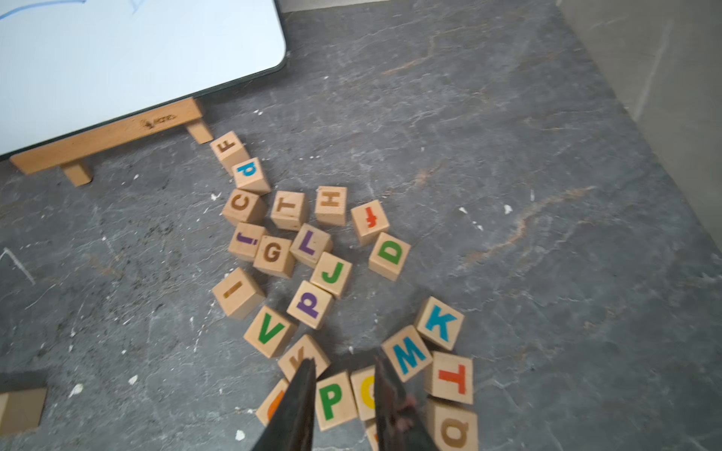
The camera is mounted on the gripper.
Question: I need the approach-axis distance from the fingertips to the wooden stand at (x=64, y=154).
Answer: 8 inches

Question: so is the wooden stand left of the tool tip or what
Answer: yes

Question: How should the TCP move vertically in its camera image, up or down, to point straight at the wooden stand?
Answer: up

